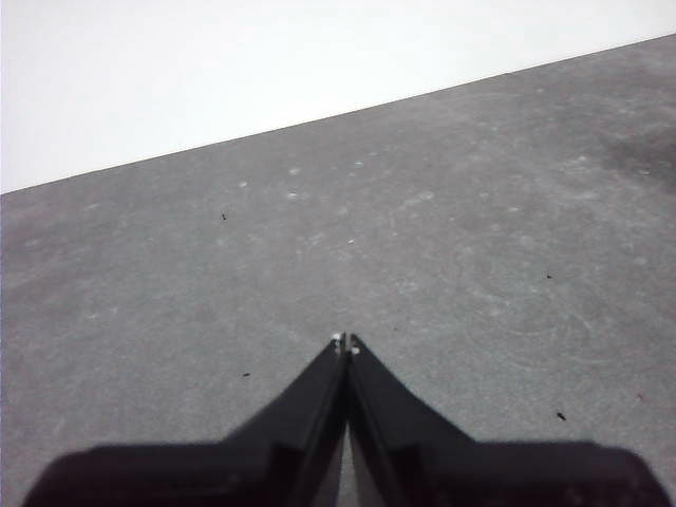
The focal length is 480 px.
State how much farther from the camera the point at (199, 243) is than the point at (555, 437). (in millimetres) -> 234 millimetres.
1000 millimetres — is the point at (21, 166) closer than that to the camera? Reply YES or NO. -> YES
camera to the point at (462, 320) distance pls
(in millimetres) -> 321 millimetres from the camera.
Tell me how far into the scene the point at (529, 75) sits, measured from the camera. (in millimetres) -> About 814 millimetres from the camera.
